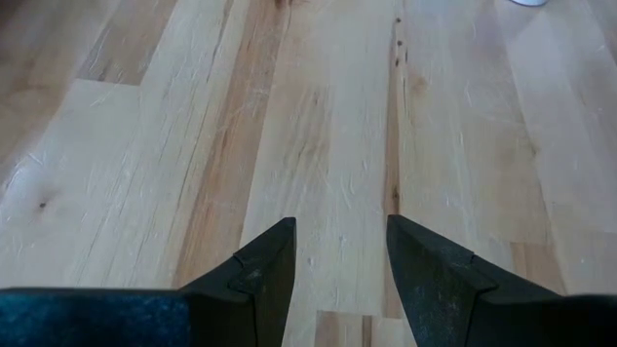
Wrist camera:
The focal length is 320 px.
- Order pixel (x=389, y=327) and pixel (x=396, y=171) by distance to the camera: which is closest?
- pixel (x=389, y=327)
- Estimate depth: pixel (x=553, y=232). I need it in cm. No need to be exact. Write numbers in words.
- eighteen centimetres
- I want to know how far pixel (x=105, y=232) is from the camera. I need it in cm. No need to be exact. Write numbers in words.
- seventeen centimetres
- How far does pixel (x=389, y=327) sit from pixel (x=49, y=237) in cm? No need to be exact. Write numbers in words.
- eighteen centimetres
